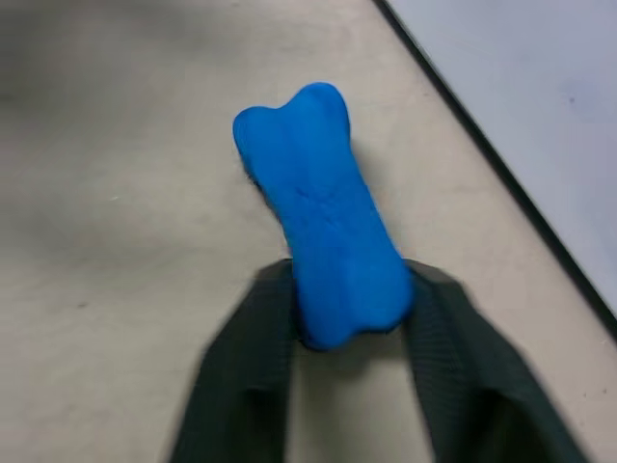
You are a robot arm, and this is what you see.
Query: Work out how far the point @ (323,217) is from the camera's viewpoint.
Result: 3.8 in.
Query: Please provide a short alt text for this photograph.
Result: A blue, bone-shaped object lies between two dark gripper fingers on a pale surface.
Query: Find the real distance, not the image one, between the surface at (408,68) and the point @ (323,217).
Result: 3.6 in.
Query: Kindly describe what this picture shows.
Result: The picture shows a close view of a smooth blue object with lobed ends between two blurred dark gripper fingers, above a beige surface with a pale, dark-edged panel at the upper right.
Query: Compare the depth of the surface at (339,213) and the surface at (403,179). Which is farther?
Result: The surface at (403,179).
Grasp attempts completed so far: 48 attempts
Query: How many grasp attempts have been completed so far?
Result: 48 attempts
Query: Find the depth of the surface at (290,44).
Result: 5.8 in.
